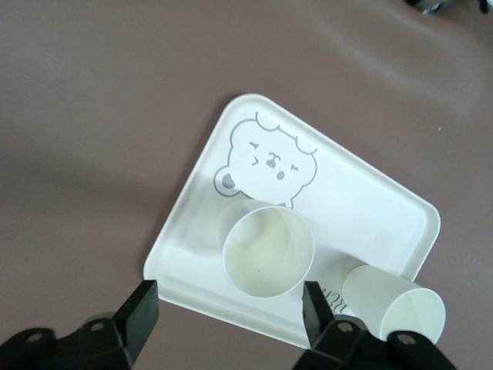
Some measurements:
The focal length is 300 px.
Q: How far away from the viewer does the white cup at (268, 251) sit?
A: 0.306 m
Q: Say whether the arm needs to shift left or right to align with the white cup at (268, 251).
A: right
